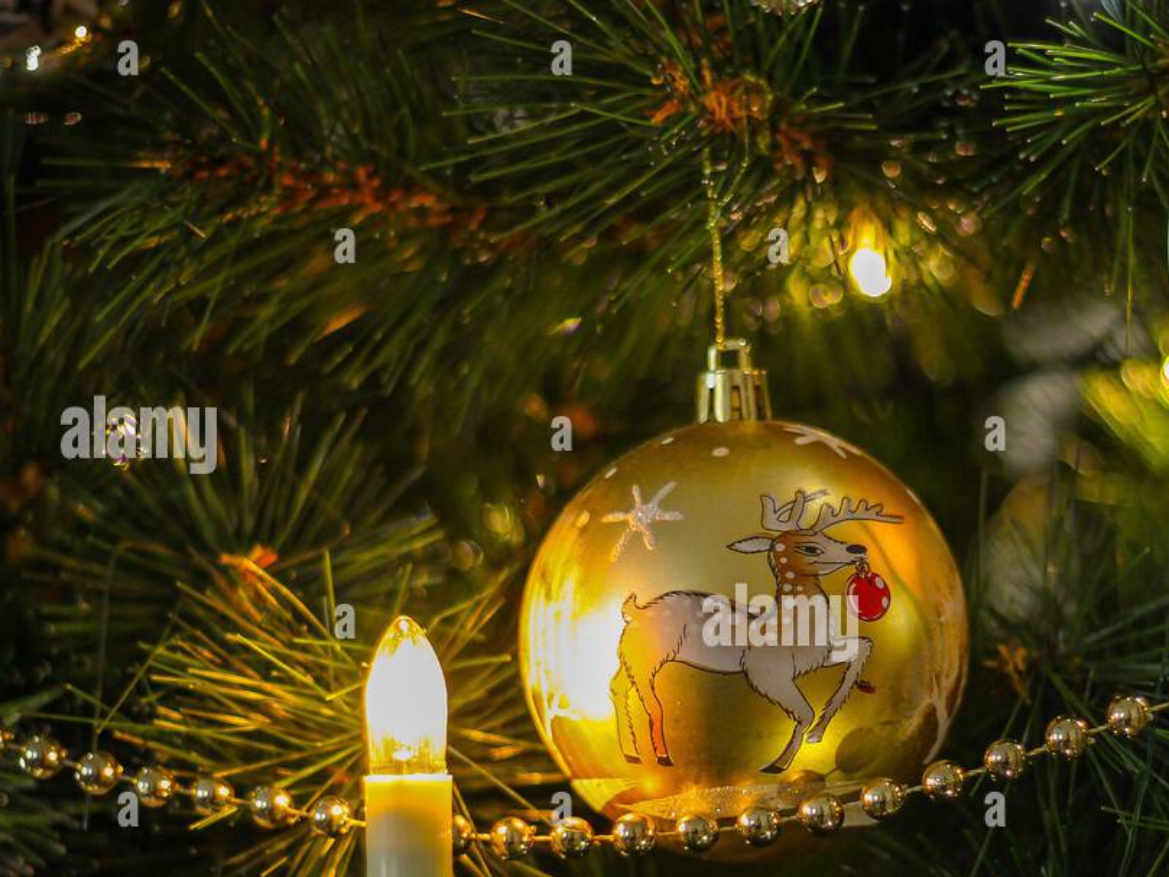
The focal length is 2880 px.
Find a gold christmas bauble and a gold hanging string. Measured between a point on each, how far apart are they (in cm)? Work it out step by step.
Gold christmas bauble: pixel (742, 620), depth ≈ 55.6 cm
Gold hanging string: pixel (715, 247), depth ≈ 60.9 cm
Offset across the image ≈ 8.1 cm
Depth offset = 60.9 − 55.6 = 5.3 cm
Distance = √(offset across the image² + depth offset²) = √(8.1² + 5.3²) = 9.7 cm
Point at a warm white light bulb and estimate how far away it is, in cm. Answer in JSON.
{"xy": [405, 704], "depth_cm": 51.2}
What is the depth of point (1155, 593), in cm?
64.3
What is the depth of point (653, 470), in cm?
57.1
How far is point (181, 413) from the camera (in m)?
0.63
